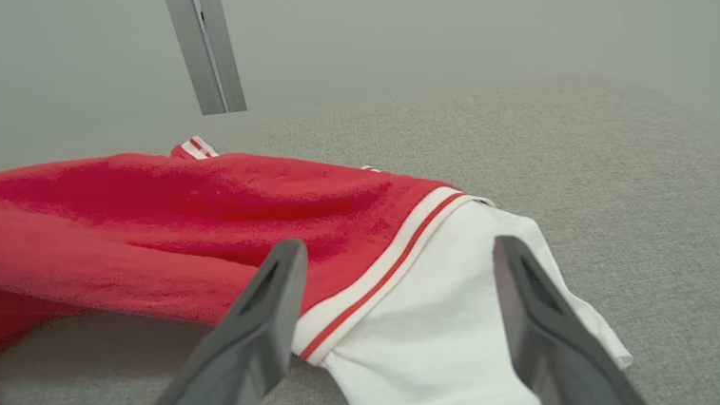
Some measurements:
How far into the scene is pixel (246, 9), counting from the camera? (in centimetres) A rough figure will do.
73 cm
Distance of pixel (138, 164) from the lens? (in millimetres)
254 mm
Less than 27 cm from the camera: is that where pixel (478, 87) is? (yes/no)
no
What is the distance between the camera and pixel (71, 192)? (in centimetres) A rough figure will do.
25 cm
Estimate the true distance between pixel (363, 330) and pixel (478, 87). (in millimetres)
363 mm
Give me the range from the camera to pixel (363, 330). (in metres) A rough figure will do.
0.21 m
